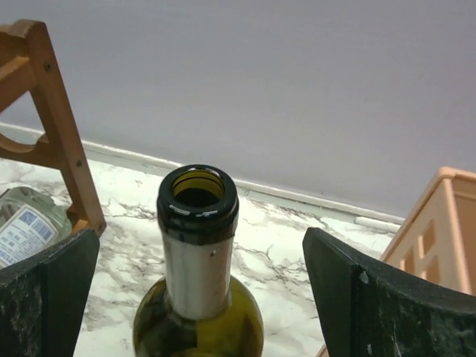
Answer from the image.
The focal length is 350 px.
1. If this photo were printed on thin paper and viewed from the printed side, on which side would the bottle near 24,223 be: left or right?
left
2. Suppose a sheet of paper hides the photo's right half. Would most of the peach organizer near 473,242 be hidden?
yes
